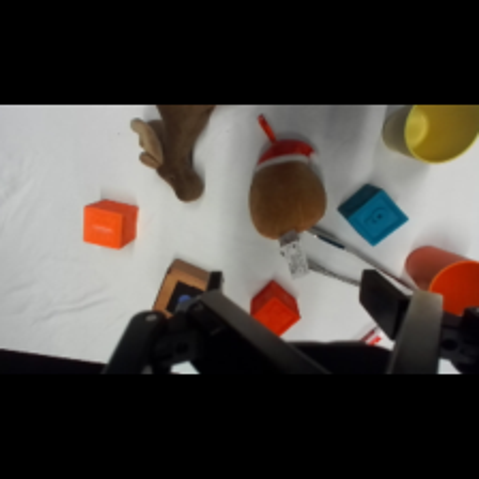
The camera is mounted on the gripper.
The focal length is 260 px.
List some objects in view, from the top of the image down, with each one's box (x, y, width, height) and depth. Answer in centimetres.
yellow cup: [383, 105, 96, 60]; 34.1 cm
brown plush toy: [130, 105, 84, 96]; 32.7 cm
brown moose plush: [133, 105, 194, 135]; 30.9 cm
brown plush toy: [250, 118, 77, 122]; 30.9 cm
blue cube block: [338, 184, 70, 62]; 33.6 cm
orange cube block: [83, 201, 56, 49]; 36.2 cm
orange cup: [406, 246, 73, 70]; 37.6 cm
brown cardboard box: [154, 261, 56, 58]; 39.6 cm
orange cube block: [250, 280, 52, 56]; 39.4 cm

